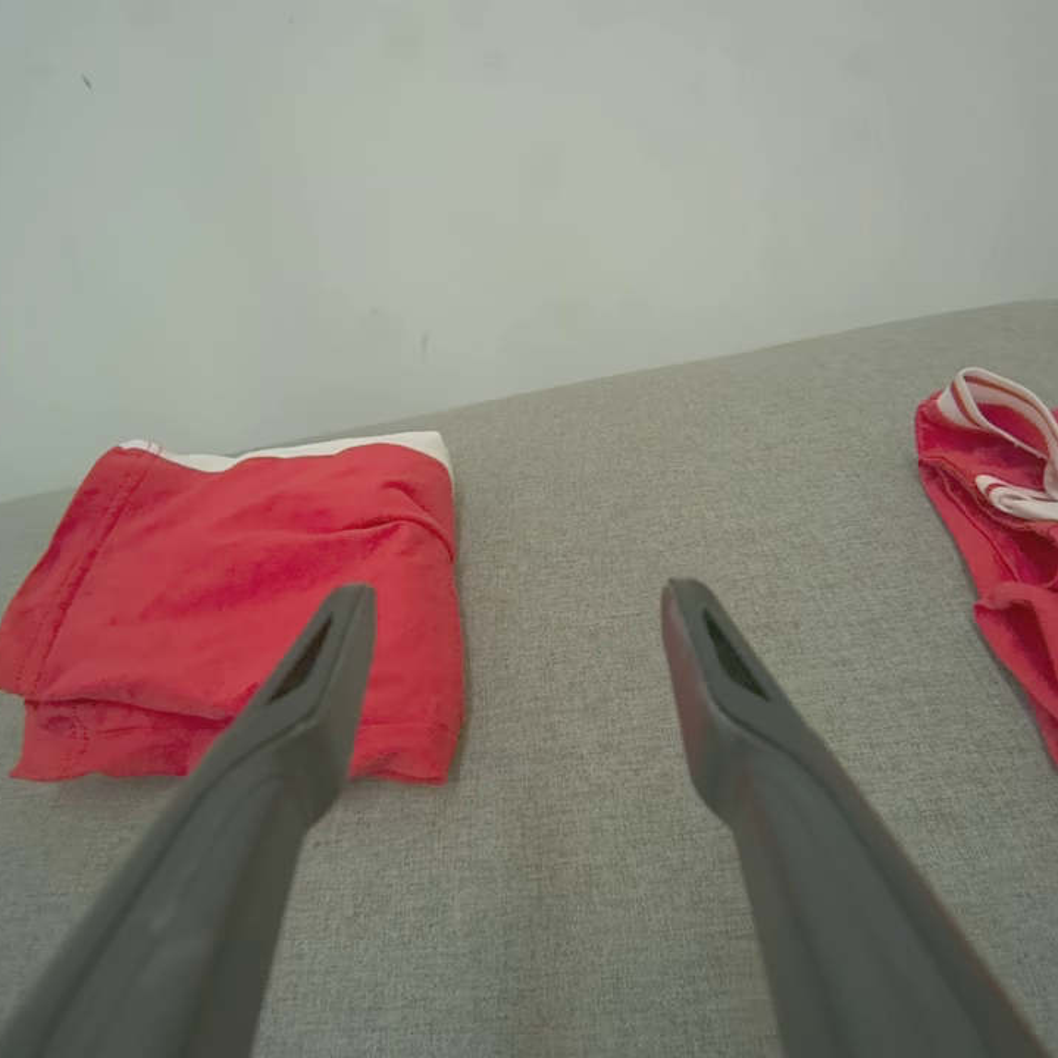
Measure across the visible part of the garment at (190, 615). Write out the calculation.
True size ≈ 16.2 cm
Edge pixels: (2, 622), (455, 606)
Size in the image = √((455 - 2)² + (622 - 606)²) = 453 px
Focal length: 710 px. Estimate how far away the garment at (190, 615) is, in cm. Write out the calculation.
Depth = focal length × true size / size in the image = 710 × 16.2 / 453 = 25.4 cm
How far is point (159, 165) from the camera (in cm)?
54.0
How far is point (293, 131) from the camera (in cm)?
52.6
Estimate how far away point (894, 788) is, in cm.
19.8
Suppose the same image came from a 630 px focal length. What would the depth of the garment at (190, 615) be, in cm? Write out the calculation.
Depth = focal length × true size / size in the image = 630 × 16.2 / 453 = 22.5 cm
